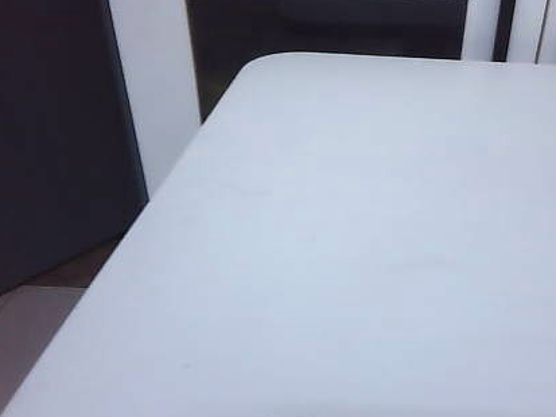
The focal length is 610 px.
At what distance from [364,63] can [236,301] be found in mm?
310

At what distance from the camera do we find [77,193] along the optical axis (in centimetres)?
132.8

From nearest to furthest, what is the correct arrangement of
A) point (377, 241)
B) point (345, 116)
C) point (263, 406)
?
point (263, 406), point (377, 241), point (345, 116)

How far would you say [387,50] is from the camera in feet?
1.895

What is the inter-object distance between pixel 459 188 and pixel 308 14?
0.951 feet

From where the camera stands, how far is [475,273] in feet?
0.939

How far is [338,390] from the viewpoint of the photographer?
0.234 m

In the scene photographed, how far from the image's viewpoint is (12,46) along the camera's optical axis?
43.30 inches

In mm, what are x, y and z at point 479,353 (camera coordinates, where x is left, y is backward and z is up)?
(-83, -245, -60)

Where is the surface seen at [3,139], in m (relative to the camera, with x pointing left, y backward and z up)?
(0.495, -1.183, 0.127)

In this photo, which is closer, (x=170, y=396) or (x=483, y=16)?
(x=170, y=396)

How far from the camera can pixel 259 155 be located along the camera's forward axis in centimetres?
39.4

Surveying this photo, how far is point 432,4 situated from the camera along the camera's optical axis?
0.545 metres

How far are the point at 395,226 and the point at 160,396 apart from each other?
0.148m

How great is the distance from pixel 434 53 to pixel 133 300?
0.404 m

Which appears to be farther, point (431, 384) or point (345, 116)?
point (345, 116)

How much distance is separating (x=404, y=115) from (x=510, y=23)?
17.9 cm

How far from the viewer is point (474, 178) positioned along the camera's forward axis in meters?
0.360

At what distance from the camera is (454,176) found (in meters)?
0.362

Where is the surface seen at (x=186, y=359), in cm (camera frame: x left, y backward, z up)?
(3.6, -25.3, -6.1)

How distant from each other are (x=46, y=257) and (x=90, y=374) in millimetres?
1198

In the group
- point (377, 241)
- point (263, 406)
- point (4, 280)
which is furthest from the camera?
point (4, 280)

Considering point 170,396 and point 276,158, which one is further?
point 276,158
